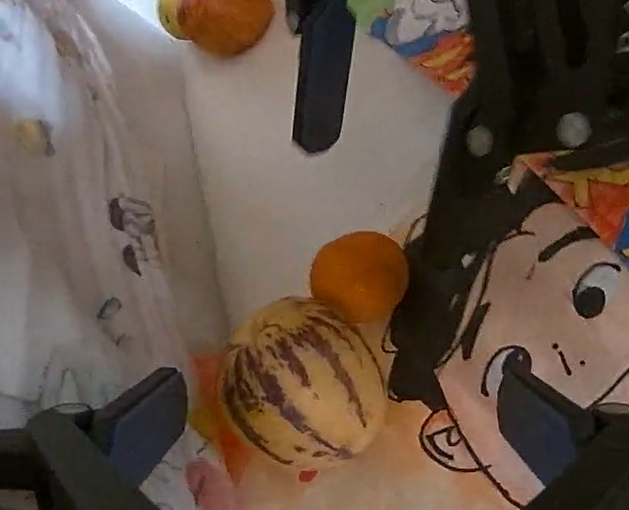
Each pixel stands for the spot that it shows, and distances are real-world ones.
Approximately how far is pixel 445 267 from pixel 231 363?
7.4cm

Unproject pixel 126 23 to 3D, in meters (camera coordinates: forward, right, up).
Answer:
(0.423, -0.147, 0.176)

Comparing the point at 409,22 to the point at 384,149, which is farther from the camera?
the point at 409,22

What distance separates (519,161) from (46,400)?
15.7 centimetres

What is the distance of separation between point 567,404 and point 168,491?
0.098 metres

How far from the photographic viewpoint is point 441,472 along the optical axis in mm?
160

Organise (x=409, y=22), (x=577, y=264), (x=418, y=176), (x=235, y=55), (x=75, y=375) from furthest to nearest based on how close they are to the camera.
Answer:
(x=235, y=55) > (x=409, y=22) > (x=418, y=176) > (x=577, y=264) > (x=75, y=375)

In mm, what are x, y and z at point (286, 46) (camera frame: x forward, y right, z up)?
(351, -18, 127)

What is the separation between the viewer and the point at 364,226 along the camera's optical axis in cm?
22.7

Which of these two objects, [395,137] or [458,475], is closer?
[458,475]

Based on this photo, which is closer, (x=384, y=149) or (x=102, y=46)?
(x=384, y=149)

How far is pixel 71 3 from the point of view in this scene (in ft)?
0.909

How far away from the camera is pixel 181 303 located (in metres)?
0.245

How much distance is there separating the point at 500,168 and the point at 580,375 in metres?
0.059

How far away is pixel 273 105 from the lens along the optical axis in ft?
1.060

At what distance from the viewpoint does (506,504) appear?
0.466ft

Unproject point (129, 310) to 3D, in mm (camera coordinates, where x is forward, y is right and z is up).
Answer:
(184, -59, -18)

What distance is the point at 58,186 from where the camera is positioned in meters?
0.197

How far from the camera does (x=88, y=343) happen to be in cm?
15.2

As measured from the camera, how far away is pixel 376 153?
0.802 feet

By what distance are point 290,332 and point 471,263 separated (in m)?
0.064

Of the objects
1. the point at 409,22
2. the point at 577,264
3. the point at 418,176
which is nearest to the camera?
the point at 577,264

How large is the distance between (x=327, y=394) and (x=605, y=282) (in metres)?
0.082
